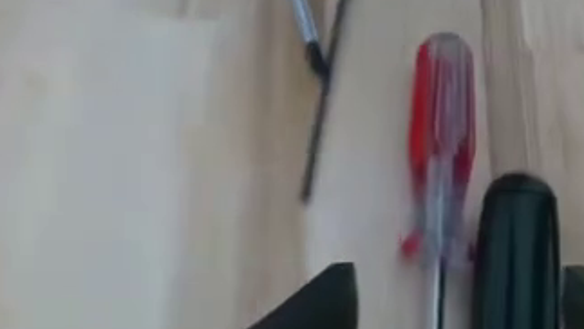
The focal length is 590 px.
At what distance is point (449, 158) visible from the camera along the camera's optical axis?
0.656 ft

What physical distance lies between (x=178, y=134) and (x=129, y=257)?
4.9 cm

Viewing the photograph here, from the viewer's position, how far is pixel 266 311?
0.649ft

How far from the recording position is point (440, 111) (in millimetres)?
208

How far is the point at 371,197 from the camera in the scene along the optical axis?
0.216 meters

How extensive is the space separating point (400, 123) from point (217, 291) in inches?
3.69

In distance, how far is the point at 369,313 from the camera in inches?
7.71

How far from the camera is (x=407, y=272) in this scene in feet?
0.663

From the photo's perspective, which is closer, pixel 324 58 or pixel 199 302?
pixel 199 302

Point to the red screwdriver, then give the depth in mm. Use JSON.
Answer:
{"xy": [438, 118], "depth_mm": 207}

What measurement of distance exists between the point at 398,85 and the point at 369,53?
2.0 cm

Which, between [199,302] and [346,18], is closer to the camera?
[199,302]

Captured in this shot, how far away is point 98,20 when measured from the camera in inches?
10.02

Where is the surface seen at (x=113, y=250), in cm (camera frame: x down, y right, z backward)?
(2.9, -5.8, -21.0)

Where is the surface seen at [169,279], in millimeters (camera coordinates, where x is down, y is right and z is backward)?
(38, -40, -204)

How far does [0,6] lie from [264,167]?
4.95 inches

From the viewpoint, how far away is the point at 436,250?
18.6 cm

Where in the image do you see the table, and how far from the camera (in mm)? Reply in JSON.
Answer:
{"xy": [58, 190], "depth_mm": 220}

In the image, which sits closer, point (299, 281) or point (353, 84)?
point (299, 281)

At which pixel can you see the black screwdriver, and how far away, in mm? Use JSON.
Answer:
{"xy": [518, 315], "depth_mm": 168}
